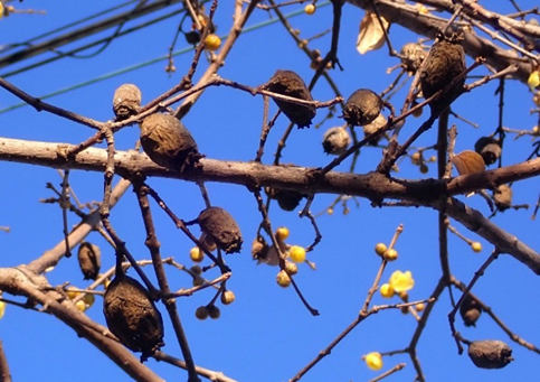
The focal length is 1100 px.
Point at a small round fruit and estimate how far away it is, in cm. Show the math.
Pixel: (362, 108)
Edge pixels: (346, 120), (378, 95)
Apparent size = √((378 - 346)² + (120 - 95)²) = 41 px
True size ≈ 2.1 cm
Depth = focal length · true size / apparent size = 1100 · 2.1 / 41 = 56.3 cm
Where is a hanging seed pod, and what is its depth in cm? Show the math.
Pixel: (133, 316)
Edge pixels: (114, 278), (152, 354)
Apparent size = √((152 - 114)² + (354 - 278)²) = 85 px
True size ≈ 3.9 cm
Depth = focal length · true size / apparent size = 1100 · 3.9 / 85 = 50.5 cm
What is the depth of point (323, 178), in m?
0.574
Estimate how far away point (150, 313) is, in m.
0.509
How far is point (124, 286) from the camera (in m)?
0.517
